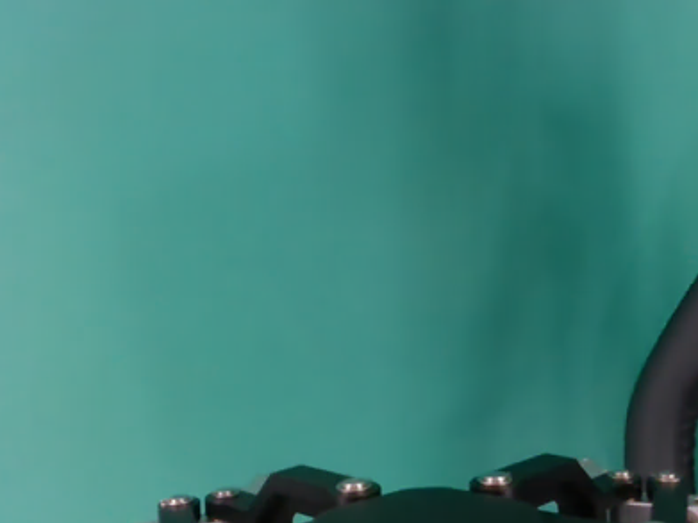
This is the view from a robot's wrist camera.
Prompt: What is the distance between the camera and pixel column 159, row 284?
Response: 45.7 cm.

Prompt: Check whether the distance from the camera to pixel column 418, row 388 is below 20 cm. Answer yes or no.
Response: No.

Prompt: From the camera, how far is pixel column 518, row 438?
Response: 44.2 cm.

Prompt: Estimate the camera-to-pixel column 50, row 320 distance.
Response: 46.2 cm.

